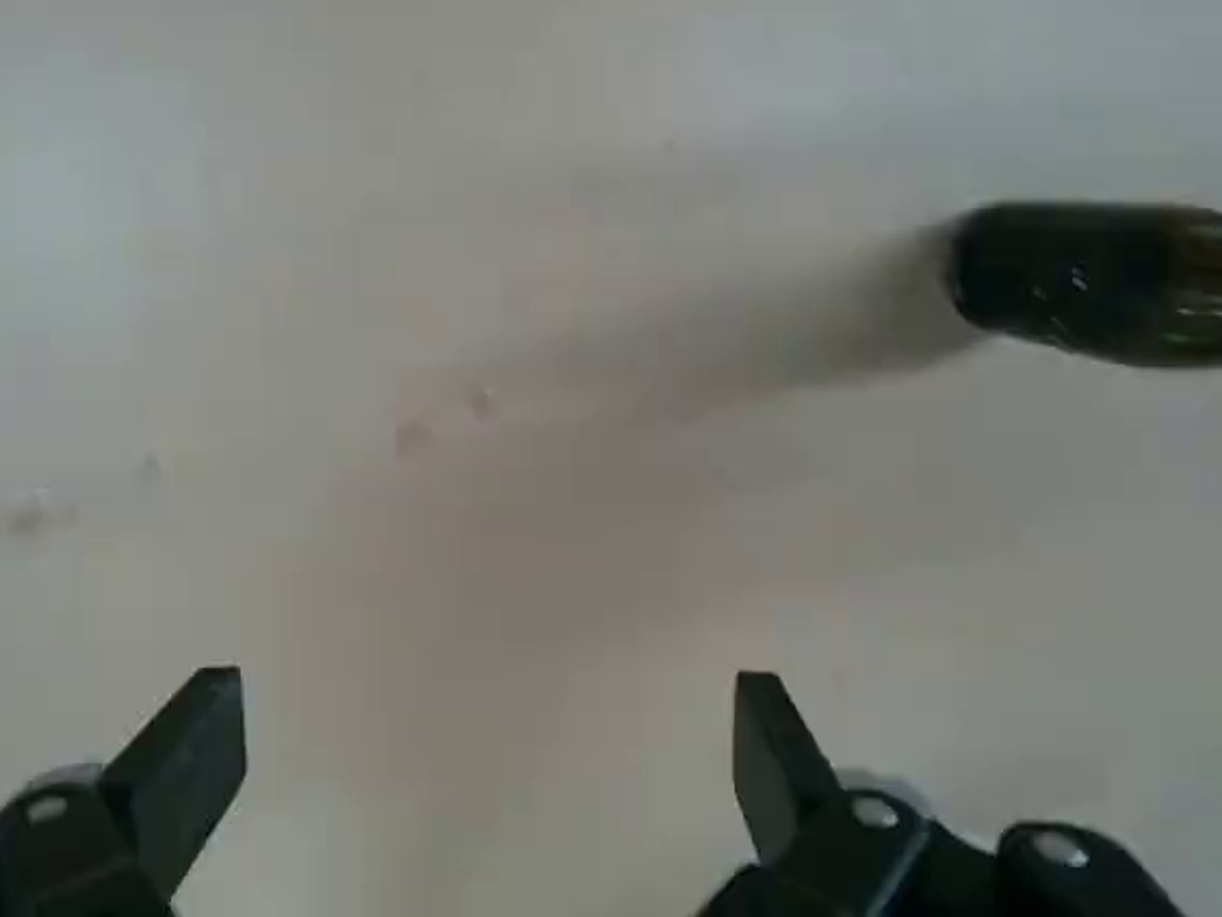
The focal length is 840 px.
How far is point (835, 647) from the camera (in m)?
0.603
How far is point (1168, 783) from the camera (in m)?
0.704
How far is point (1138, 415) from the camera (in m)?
0.602
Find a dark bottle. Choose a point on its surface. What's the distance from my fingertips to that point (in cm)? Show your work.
Where the fingertips would meet: at (494, 684), depth ≈ 15.6 cm
Dark bottle: at (1110, 280), depth ≈ 42.9 cm
Forward = object depth - fingertip depth = 42.9 - 15.6 = 27.3 cm
Right of the fingertips ≈ 30.2 cm
Down from the fingertips ≈ -11.8 cm
Total distance = √(forward² + right² + down²) = √(27.3² + 30.2² + (-11.8)²) = 42.4 cm
